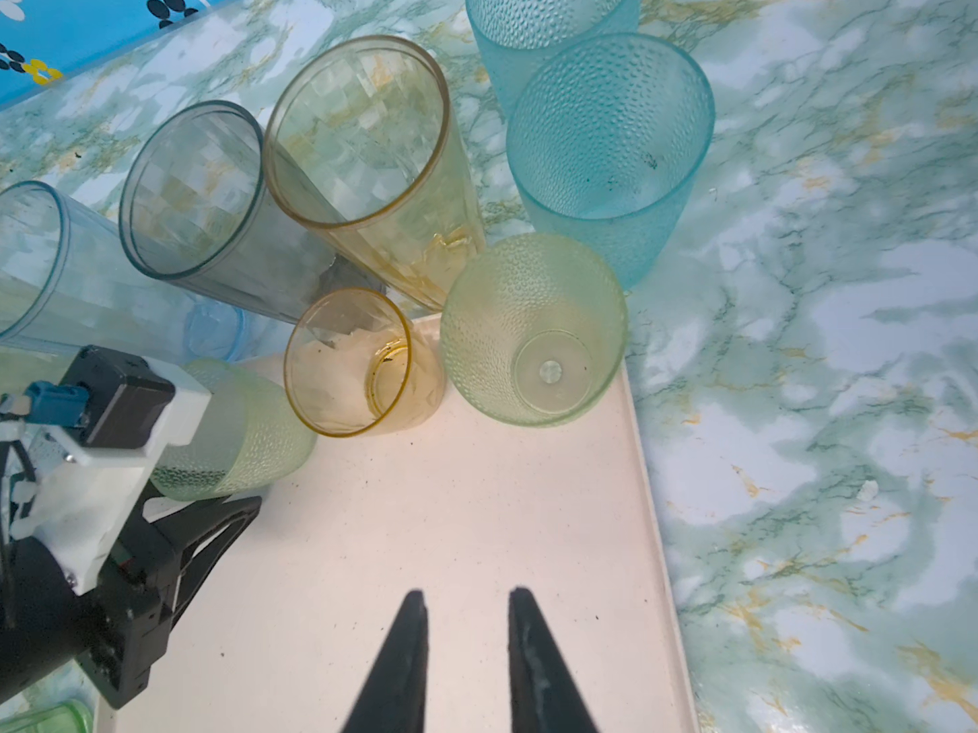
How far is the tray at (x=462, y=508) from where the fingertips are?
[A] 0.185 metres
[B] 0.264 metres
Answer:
A
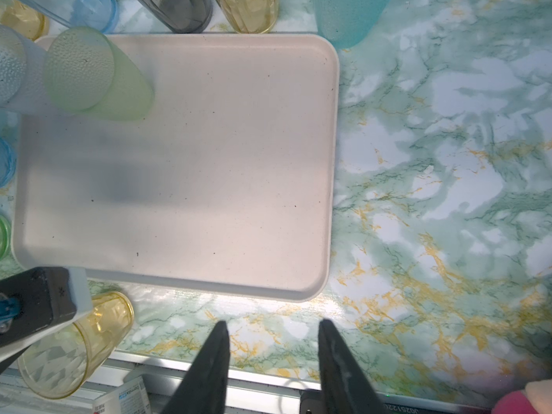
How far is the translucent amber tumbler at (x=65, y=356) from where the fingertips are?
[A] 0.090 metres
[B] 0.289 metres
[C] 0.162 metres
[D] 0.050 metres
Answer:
B
